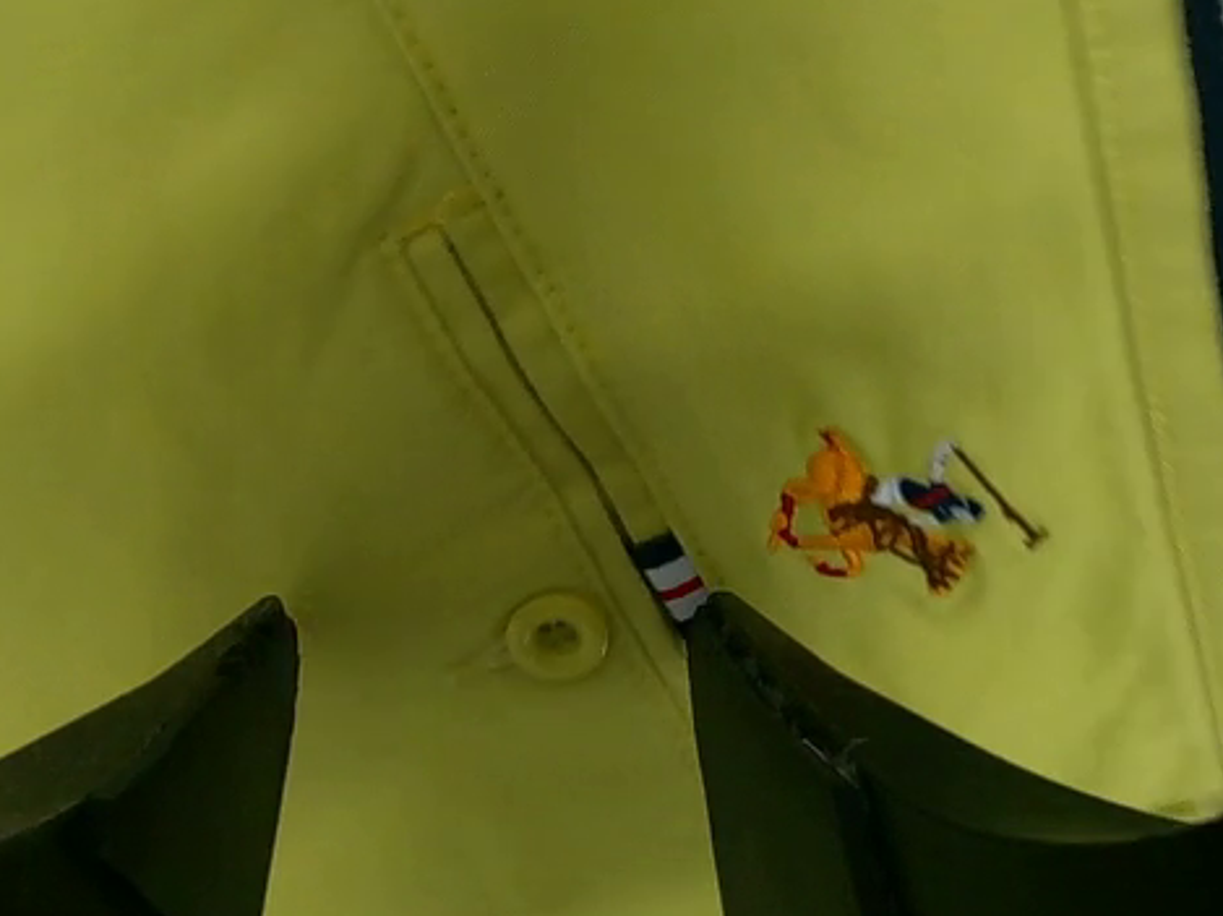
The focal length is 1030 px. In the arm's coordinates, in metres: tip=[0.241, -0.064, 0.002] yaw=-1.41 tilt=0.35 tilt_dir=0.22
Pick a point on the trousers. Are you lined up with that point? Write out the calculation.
Trousers: pixel (43, 217)
Where the gripper would land: (484, 607)
Error right in the picture ≈ -0.057 m
Error up in the picture ≈ 0.057 m
Picture right, in the arm's axes = (cos(yaw), sin(yaw)) = (cos(-1.41), sin(-1.41)) = (0.160, -0.987)
Picture up, in the arm's axes = (-sin(yaw), cos(yaw)) = (0.987, 0.160)
Move = error right * picture right + error up * picture up = -0.057 * (0.160, -0.987) + 0.057 * (0.987, 0.160) = (0.047, 0.065) m
Goal = tip + move = (0.241, -0.064) + (0.047, 0.065) = (0.288, 0.001) m
Distance to move = sqrt(0.047^2 + 0.065^2) = 0.080 m
Lined up (within 0.02 m)? 0.080 >= 0.02, so no
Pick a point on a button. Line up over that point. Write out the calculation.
Button: pixel (554, 635)
Where the gripper would land: (484, 607)
Error right in the picture ≈ 0.010 m
Error up in the picture ≈ -0.005 m
Picture right, in the arm's axes = (cos(yaw), sin(yaw)) = (cos(-1.41), sin(-1.41)) = (0.160, -0.987)
Picture up, in the arm's axes = (-sin(yaw), cos(yaw)) = (0.987, 0.160)
Move = error right * picture right + error up * picture up = 0.010 * (0.160, -0.987) + (-0.005) * (0.987, 0.160) = (-0.003, -0.011) m
Goal = tip + move = (0.241, -0.064) + (-0.003, -0.011) = (0.238, -0.075) m
Distance to move = sqrt((-0.003)^2 + (-0.011)^2) = 0.011 m
Already lined up (within 0.02 m)? 0.011 < 0.02, so yes
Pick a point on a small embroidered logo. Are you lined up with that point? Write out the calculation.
Small embroidered logo: pixel (877, 510)
Where the gripper would land: (484, 607)
Error right in the picture ≈ 0.057 m
Error up in the picture ≈ 0.014 m
Picture right, in the arm's axes = (cos(yaw), sin(yaw)) = (cos(-1.41), sin(-1.41)) = (0.160, -0.987)
Picture up, in the arm's axes = (-sin(yaw), cos(yaw)) = (0.987, 0.160)
Move = error right * picture right + error up * picture up = 0.057 * (0.160, -0.987) + 0.014 * (0.987, 0.160) = (0.023, -0.054) m
Goal = tip + move = (0.241, -0.064) + (0.023, -0.054) = (0.264, -0.118) m
Distance to move = sqrt(0.023^2 + (-0.054)^2) = 0.059 m
Lined up (within 0.02 m)? 0.059 >= 0.02, so no
